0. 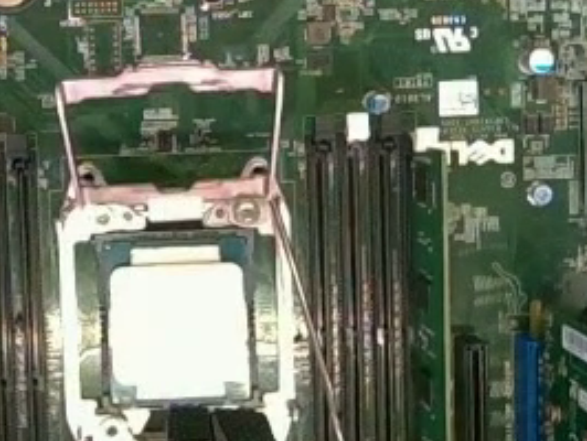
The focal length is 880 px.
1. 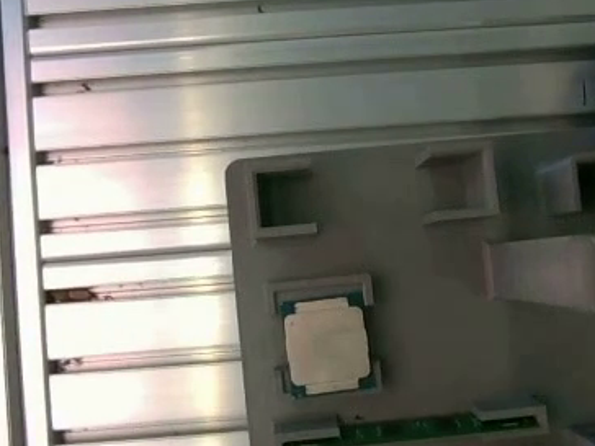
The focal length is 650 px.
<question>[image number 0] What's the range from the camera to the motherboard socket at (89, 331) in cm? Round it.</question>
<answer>29</answer>
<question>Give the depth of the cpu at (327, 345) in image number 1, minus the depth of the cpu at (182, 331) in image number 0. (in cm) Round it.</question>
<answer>6</answer>
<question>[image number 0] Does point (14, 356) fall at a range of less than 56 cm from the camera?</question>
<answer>Yes</answer>
